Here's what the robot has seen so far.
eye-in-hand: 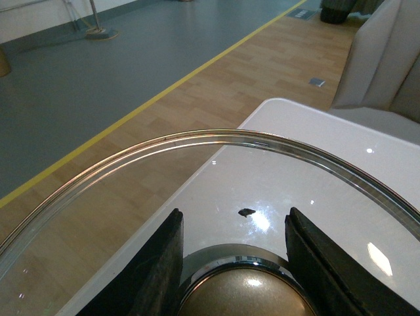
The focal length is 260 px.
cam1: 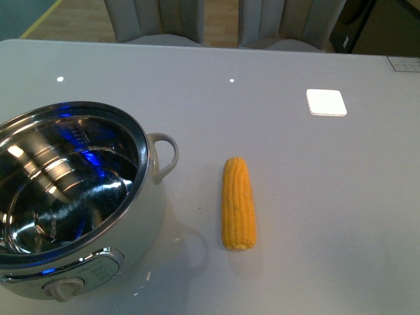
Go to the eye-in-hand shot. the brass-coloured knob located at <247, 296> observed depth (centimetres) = 7.2
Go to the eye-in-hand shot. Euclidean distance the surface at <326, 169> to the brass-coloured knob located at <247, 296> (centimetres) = 11.7
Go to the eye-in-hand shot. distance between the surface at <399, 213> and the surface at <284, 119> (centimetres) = 49.6
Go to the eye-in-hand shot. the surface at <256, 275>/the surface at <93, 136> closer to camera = surface at <256, 275>
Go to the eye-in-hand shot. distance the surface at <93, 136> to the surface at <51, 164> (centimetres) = 29.5
